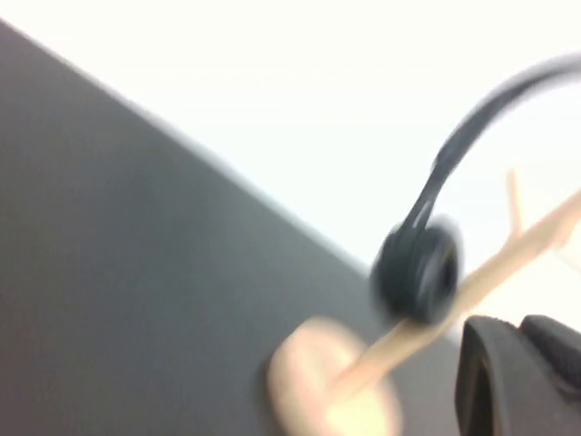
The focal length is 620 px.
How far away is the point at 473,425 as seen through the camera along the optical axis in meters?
0.106

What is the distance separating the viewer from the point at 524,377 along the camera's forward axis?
8.9cm

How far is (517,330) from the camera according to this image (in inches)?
4.23

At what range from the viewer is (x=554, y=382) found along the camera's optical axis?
87 mm

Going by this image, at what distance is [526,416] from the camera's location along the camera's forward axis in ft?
0.253

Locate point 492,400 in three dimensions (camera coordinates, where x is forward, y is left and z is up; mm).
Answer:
(86, -28, -25)

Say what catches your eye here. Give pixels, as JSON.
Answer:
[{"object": "headphones", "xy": [417, 268]}, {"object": "stand", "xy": [330, 392]}]

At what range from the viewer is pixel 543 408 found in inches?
3.12

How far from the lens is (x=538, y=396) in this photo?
0.272ft

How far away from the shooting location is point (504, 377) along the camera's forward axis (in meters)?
0.088
